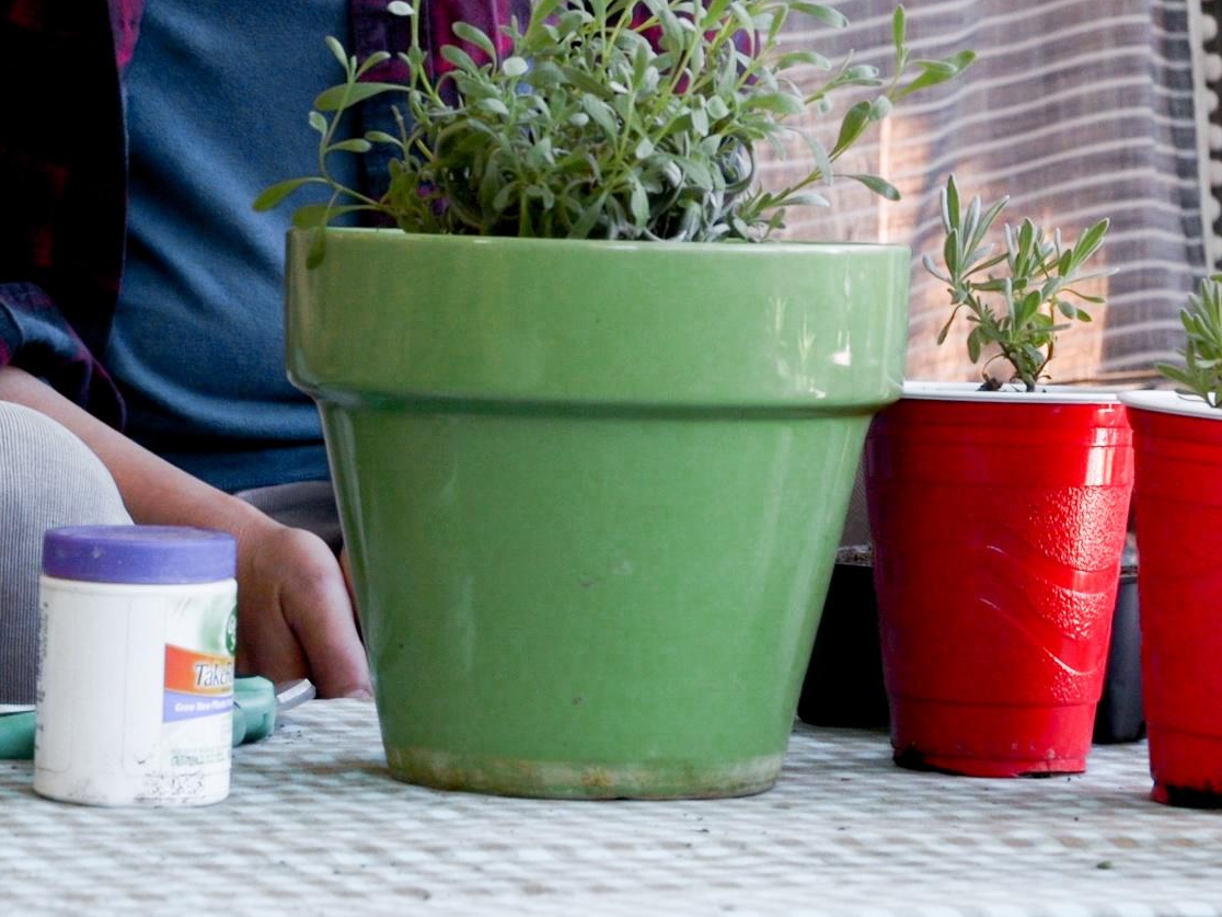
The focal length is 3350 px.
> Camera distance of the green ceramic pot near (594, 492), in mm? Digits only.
977
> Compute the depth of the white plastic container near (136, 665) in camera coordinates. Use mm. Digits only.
956
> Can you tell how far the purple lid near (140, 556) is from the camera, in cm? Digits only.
95.5
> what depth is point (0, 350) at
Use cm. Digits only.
148.8
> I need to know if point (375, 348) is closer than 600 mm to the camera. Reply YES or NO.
NO.
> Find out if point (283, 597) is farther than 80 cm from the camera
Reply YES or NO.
YES.
